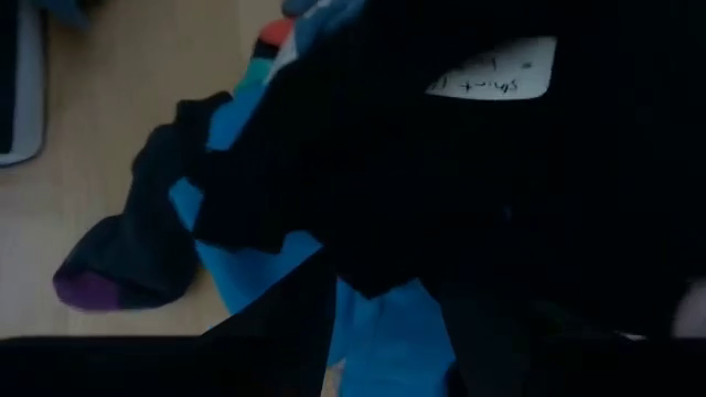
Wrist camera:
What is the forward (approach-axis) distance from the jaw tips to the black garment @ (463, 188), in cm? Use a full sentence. The forward distance from the fingertips along the gripper's pointing direction to the black garment @ (463, 188) is 0.7 cm.
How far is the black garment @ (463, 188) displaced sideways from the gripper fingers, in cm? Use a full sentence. Taken left-right from the claw, the black garment @ (463, 188) is located 2.3 cm to the right.
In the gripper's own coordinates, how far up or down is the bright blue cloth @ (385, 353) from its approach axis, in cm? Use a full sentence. The up/down offset of the bright blue cloth @ (385, 353) from the tool axis, in the gripper's own frame, is 3.7 cm down.
